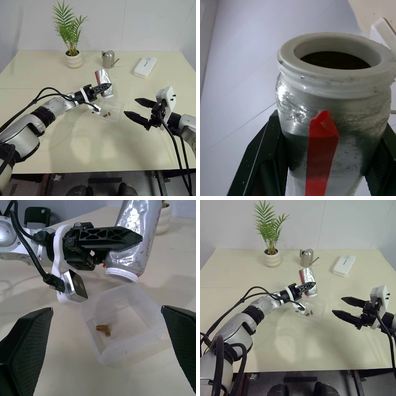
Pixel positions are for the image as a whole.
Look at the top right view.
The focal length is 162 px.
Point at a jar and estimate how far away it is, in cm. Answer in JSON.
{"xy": [335, 118], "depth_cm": 5.4}
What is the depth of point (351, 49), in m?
0.065
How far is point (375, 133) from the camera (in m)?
0.059
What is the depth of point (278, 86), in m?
0.062
